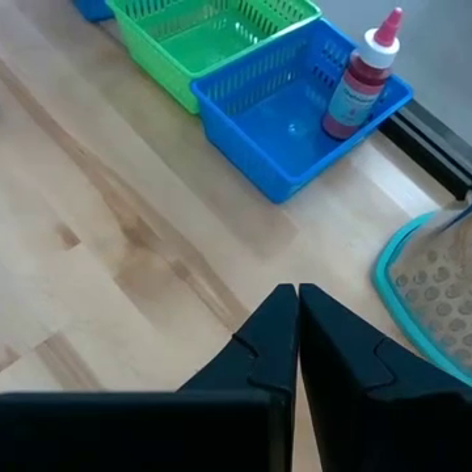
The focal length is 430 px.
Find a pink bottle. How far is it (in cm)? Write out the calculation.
Pixel: (365, 76)
Opposite edges: (349, 64), (385, 82)
Apparent size = sqrt((385 - 349)^2 + (82 - 64)^2) = 40 px
Real size ≈ 3.0 cm
Distance from the camera = focal length * real size / apparent size = 430 * 3.0 / 40 = 32.2 cm
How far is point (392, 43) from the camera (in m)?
0.30
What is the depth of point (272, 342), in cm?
7.3
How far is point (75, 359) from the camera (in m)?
0.26
